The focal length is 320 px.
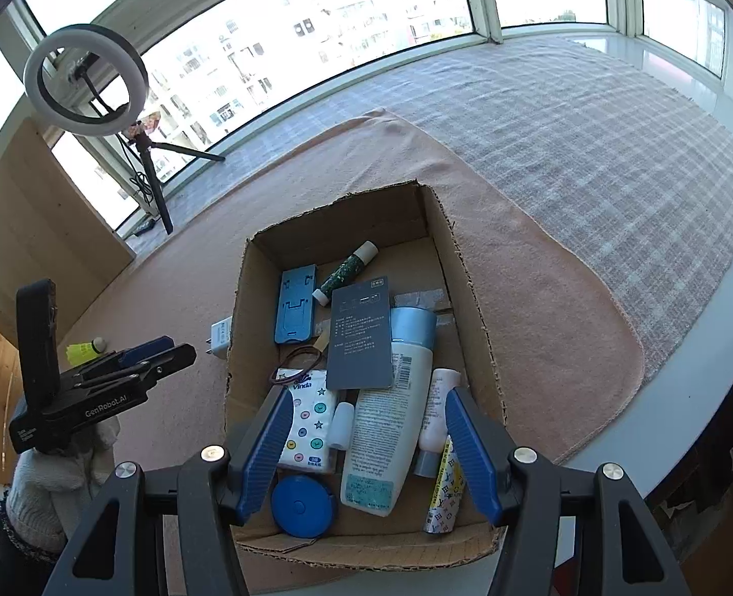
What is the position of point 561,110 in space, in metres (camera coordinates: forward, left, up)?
(0.346, -0.292, 0.288)

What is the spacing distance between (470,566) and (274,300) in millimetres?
279

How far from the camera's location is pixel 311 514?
180mm

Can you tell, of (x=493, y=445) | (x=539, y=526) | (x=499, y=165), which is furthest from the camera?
(x=499, y=165)

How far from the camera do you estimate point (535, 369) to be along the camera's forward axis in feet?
0.666

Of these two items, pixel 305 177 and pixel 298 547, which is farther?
pixel 305 177

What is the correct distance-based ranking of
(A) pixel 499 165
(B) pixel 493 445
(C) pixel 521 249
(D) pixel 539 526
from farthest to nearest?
(A) pixel 499 165 → (C) pixel 521 249 → (B) pixel 493 445 → (D) pixel 539 526

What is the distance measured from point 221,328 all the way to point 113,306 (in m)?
0.372

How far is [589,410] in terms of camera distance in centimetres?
17.4

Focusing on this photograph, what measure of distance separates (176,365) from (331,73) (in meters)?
0.657

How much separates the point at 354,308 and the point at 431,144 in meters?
0.248

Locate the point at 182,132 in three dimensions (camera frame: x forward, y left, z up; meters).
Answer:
(0.525, 0.394, 0.360)

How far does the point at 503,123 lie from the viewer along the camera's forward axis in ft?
1.175

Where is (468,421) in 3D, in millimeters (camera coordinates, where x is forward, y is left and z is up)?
(89, -32, -38)

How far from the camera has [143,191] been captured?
0.499m

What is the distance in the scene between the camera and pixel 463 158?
0.339m

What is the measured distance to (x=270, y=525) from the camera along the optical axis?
7.08 inches

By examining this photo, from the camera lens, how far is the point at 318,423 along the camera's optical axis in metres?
0.198

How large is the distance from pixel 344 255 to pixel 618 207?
298 millimetres

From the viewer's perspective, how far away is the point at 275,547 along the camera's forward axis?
14.6 centimetres

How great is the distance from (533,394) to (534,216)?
172mm

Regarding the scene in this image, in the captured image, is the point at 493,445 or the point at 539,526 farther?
the point at 493,445

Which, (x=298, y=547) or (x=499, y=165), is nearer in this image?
(x=298, y=547)
